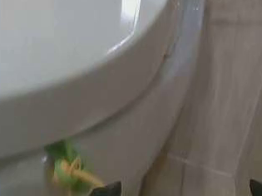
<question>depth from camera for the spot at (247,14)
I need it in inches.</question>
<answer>28.2</answer>
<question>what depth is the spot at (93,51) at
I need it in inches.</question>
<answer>9.7</answer>
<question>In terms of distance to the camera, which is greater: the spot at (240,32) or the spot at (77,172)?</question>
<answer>spot at (240,32)</answer>
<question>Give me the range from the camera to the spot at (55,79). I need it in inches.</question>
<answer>8.7</answer>
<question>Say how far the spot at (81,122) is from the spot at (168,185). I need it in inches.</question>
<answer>25.0</answer>
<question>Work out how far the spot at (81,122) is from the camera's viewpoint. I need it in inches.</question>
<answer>9.8</answer>
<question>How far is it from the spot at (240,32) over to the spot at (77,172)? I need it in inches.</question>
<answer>24.9</answer>
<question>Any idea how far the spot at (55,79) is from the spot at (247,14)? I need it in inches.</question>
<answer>25.4</answer>
